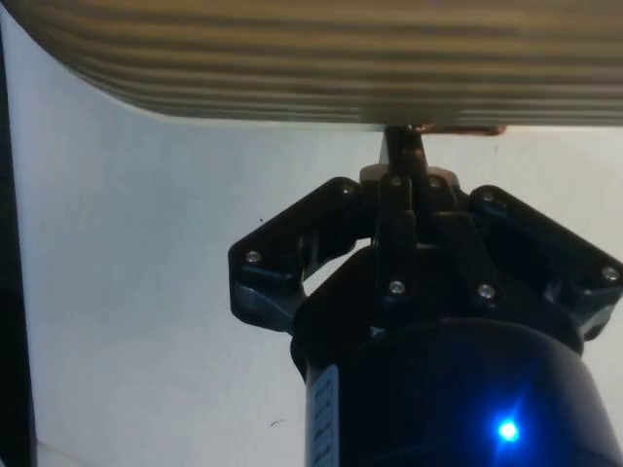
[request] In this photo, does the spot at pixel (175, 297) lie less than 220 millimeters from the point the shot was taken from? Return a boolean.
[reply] false
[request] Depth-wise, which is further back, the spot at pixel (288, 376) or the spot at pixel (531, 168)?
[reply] the spot at pixel (288, 376)
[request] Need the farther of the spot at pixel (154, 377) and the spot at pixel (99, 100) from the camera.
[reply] the spot at pixel (154, 377)
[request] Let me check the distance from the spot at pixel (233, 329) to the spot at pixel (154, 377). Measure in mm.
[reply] 92 millimeters
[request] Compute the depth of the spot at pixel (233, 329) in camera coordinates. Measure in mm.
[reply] 500 millimeters
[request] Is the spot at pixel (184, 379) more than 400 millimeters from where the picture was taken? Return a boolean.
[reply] true
